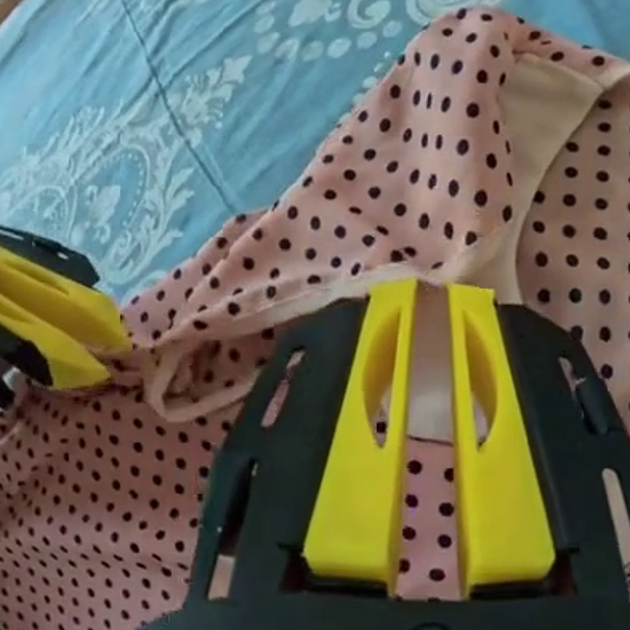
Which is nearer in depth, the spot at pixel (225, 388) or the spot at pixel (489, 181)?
the spot at pixel (489, 181)
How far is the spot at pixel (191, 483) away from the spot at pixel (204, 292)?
approximately 122 mm
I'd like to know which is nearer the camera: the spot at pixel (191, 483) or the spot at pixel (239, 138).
the spot at pixel (191, 483)
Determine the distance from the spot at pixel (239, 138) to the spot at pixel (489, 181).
approximately 213 mm
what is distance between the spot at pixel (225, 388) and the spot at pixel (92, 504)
approximately 159 mm
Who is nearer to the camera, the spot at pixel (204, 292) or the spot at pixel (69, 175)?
the spot at pixel (204, 292)
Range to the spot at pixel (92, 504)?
approximately 318 mm
